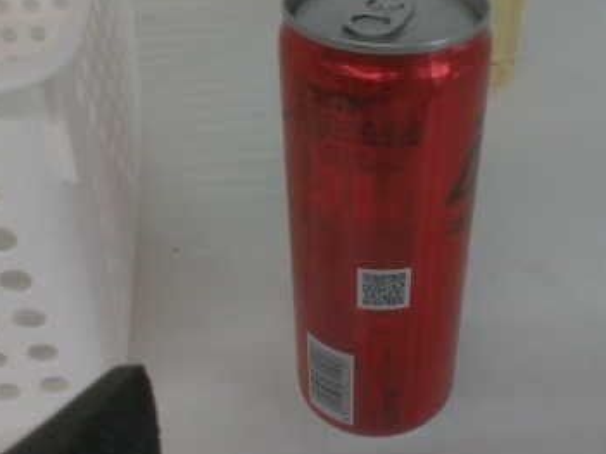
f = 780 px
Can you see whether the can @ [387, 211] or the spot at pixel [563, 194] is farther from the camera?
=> That would be the spot at pixel [563, 194].
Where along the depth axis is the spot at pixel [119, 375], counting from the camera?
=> I'd estimate 11.3cm.
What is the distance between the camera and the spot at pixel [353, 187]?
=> The depth is 19.6cm.
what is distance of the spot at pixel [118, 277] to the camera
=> Close to 28.0cm.
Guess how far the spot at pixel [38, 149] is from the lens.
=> Close to 19.9cm.
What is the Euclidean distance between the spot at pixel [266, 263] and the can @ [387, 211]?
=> They're about 14.5cm apart.
